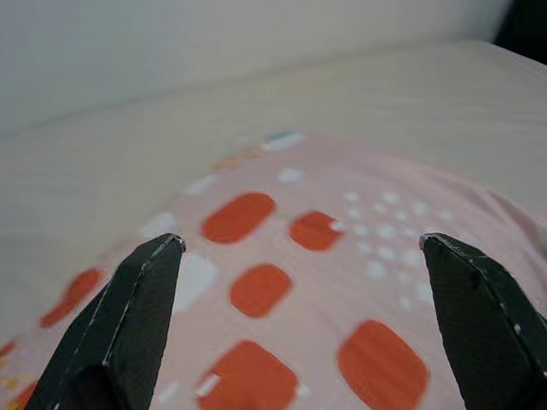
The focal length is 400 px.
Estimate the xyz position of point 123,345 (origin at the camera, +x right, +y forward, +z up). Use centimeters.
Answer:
(-2.7, 7.2, -2.5)

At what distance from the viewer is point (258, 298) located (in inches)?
11.14

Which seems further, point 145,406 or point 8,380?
point 8,380

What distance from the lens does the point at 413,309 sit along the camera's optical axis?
0.953ft

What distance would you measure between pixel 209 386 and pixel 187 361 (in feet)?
0.07

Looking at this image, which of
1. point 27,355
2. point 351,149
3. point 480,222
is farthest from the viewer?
point 351,149

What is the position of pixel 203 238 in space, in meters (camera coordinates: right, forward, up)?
(-0.057, 0.325, -0.027)

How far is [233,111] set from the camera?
78.8 cm

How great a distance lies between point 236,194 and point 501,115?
0.70 metres

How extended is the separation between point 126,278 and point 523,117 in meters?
0.95

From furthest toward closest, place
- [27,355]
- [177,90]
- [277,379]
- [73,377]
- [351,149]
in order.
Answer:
[177,90] > [351,149] > [27,355] > [277,379] > [73,377]

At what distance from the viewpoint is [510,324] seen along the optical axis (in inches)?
2.85

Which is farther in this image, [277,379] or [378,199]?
[378,199]

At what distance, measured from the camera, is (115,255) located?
33.6 cm

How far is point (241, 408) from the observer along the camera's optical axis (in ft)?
0.76

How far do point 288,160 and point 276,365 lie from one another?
0.23 meters

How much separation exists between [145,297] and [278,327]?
0.649ft

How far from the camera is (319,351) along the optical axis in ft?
0.85

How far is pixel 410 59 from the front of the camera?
0.97m

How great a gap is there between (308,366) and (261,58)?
746 mm

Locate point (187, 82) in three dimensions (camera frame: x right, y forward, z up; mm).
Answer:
(-179, 830, 255)

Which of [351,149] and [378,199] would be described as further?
[351,149]

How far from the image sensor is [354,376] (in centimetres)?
25.1
